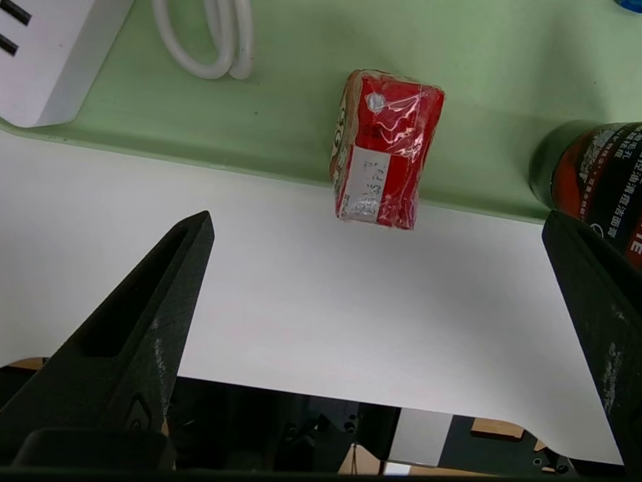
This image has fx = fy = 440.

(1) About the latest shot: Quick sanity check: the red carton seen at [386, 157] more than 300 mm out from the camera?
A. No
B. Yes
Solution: A
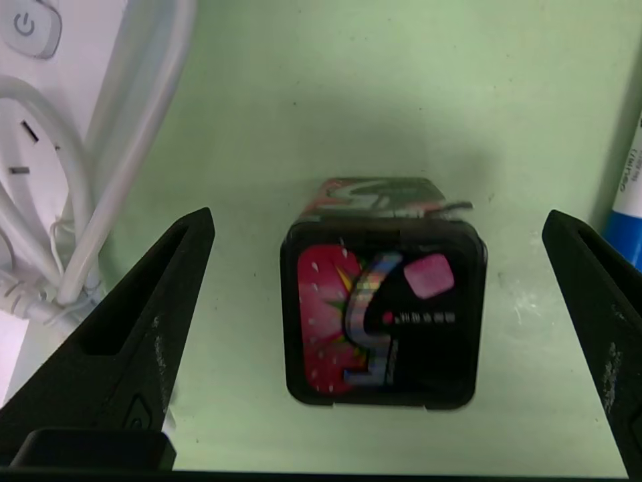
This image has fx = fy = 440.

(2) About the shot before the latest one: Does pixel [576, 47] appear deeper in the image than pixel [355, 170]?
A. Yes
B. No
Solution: A
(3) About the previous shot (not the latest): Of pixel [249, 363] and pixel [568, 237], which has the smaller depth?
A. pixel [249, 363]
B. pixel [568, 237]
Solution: B
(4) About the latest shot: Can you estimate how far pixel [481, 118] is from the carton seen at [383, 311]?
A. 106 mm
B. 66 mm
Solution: A
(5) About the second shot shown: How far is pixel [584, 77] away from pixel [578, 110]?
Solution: 12 mm
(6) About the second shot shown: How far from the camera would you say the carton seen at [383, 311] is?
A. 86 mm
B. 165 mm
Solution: A
